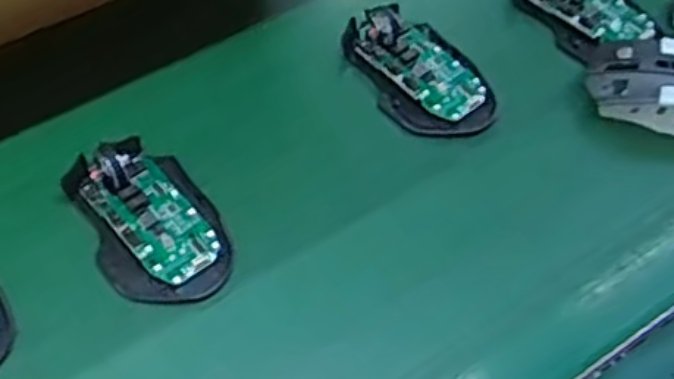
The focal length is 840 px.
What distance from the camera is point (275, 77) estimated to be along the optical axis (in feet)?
2.033

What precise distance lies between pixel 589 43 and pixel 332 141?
0.624 ft

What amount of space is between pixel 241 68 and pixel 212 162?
0.079 m

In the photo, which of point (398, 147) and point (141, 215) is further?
point (398, 147)

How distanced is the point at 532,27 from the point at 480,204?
6.05 inches

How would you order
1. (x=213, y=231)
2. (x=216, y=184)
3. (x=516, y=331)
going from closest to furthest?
(x=213, y=231) → (x=516, y=331) → (x=216, y=184)

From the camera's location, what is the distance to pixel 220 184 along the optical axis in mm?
657

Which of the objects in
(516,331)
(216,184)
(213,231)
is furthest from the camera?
(216,184)

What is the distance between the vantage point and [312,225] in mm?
625

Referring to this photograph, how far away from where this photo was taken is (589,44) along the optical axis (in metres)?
0.594

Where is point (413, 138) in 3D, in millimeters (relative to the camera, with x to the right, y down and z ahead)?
(50, -33, 558)

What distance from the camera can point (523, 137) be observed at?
0.540m

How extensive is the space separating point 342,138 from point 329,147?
0.014 m

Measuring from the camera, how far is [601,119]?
0.558m

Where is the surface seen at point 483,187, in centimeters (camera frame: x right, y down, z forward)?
(9.3, -0.1, 53.9)

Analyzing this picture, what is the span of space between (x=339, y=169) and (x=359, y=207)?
31mm

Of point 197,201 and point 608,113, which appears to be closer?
point 197,201

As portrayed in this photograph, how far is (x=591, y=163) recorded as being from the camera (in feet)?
1.761

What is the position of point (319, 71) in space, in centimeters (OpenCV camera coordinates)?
(-1.3, -8.3, 59.5)

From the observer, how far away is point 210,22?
0.642 m

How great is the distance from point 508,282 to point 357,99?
159 millimetres

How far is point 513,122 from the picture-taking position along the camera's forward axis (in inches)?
21.57

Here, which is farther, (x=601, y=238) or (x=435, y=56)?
(x=435, y=56)
